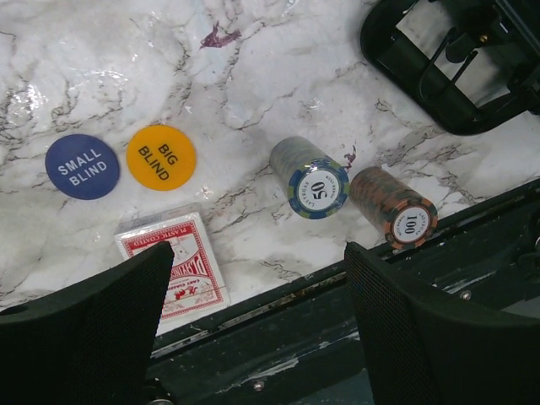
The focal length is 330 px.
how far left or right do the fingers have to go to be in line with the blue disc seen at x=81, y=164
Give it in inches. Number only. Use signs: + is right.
-5.0

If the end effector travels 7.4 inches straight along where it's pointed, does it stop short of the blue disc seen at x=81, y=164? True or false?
False

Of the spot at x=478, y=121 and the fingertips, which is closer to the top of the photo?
The spot at x=478, y=121

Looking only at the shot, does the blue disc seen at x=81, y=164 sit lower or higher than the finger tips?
Higher

